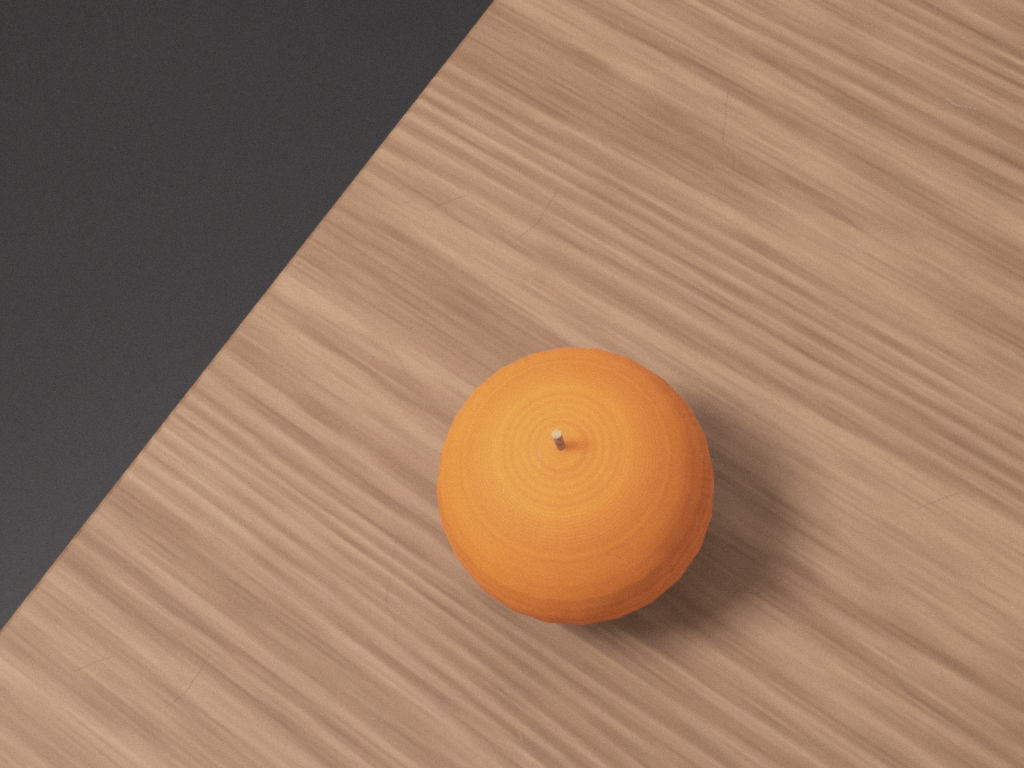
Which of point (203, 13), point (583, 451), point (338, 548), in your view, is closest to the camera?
point (583, 451)

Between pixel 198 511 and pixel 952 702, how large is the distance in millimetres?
233

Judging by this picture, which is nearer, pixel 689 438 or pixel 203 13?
pixel 689 438

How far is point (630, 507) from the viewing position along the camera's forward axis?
1.470ft

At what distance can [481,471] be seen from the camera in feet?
1.50

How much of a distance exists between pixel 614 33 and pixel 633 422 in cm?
17.4

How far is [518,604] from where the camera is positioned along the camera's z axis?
1.534 ft

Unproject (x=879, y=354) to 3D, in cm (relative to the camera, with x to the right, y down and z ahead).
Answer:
(11.1, -0.9, 52.2)

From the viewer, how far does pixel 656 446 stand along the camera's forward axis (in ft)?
1.49

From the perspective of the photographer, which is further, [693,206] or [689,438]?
[693,206]

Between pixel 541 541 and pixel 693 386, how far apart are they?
10.0cm

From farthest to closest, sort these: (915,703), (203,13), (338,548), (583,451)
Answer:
1. (203,13)
2. (338,548)
3. (915,703)
4. (583,451)

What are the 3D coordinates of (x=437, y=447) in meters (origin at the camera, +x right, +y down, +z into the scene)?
(-0.023, 0.020, 0.531)

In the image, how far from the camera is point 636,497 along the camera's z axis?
0.45m

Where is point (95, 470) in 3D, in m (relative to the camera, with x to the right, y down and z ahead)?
(-0.332, 0.069, 1.372)

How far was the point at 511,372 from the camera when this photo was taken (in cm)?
47.2

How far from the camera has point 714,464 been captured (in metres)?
0.52

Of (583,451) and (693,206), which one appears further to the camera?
(693,206)

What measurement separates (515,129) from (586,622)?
177 millimetres

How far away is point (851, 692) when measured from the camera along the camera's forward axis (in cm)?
48.8

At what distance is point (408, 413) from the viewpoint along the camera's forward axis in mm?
537

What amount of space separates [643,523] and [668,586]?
1.22 inches
